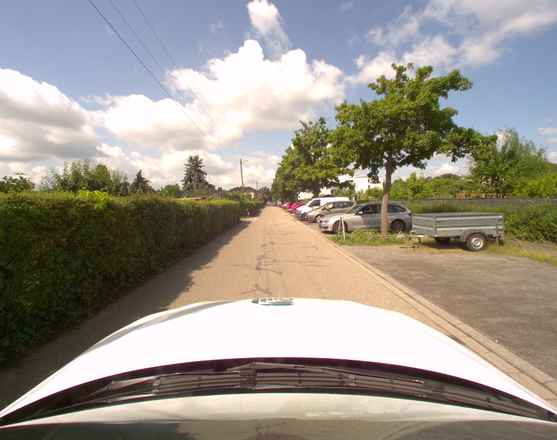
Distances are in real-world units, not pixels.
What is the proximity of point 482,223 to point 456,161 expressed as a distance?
281cm

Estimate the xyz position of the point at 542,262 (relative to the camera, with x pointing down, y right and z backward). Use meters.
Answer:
(0.96, 6.10, -6.31)

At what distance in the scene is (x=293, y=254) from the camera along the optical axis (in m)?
7.64

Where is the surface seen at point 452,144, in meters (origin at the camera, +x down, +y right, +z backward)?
(-2.41, 5.60, -8.38)

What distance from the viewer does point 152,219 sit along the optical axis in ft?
19.9

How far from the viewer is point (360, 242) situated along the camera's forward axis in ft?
31.3

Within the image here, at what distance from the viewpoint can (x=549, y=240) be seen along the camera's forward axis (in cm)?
891

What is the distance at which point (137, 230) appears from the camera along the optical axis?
5207 millimetres

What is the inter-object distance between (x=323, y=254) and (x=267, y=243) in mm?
2821

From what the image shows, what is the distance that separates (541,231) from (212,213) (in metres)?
12.3

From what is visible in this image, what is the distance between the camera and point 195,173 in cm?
5708

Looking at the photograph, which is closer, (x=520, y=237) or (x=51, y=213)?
(x=51, y=213)

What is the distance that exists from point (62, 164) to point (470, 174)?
20.8 metres

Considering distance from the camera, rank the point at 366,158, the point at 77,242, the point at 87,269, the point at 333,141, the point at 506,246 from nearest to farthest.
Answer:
1. the point at 77,242
2. the point at 87,269
3. the point at 506,246
4. the point at 333,141
5. the point at 366,158

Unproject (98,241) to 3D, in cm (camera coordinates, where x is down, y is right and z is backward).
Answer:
(31, -264, -372)

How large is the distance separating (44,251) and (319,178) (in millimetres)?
21847

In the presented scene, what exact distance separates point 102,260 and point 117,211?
770 mm

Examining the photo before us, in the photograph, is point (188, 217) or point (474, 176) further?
point (474, 176)

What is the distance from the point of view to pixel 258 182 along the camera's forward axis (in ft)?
236

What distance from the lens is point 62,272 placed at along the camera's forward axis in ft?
10.4

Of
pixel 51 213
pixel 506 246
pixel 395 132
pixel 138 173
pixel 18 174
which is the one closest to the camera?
pixel 51 213

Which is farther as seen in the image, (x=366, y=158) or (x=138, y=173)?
(x=138, y=173)

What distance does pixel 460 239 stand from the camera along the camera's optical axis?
7835mm
